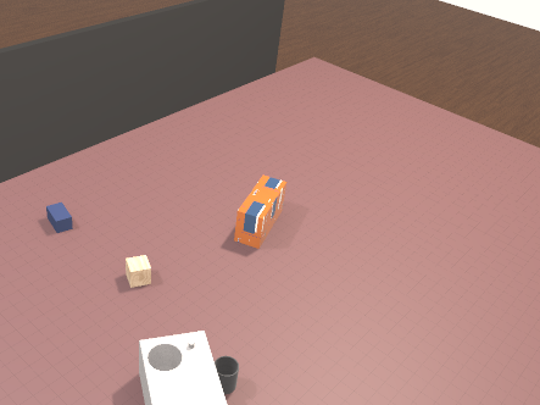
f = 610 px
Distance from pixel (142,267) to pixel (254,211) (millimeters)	213
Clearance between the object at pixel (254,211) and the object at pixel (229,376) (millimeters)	273
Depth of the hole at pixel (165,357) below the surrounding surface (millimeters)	43
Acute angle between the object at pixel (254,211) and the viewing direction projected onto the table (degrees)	15
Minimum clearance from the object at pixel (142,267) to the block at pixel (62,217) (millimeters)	148
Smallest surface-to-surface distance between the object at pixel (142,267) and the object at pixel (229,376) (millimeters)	201
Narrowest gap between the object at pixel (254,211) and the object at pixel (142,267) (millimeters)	168
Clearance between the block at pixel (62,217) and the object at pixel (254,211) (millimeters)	279
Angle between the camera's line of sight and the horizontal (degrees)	35
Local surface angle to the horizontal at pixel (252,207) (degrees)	1
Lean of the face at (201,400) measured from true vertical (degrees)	90
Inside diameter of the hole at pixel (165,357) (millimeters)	43
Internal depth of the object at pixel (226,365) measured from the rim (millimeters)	35
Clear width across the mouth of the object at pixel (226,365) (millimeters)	30
